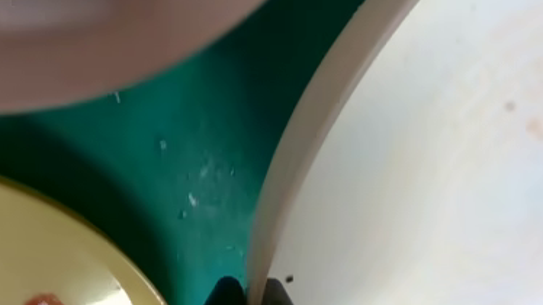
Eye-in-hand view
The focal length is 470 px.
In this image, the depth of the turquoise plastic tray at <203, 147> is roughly 14.2 cm.
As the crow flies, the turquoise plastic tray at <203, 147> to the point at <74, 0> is 5.4 cm.
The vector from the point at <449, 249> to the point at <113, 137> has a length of 9.7 cm.
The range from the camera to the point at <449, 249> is 12.3 cm.
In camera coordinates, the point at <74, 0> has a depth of 11.5 cm.
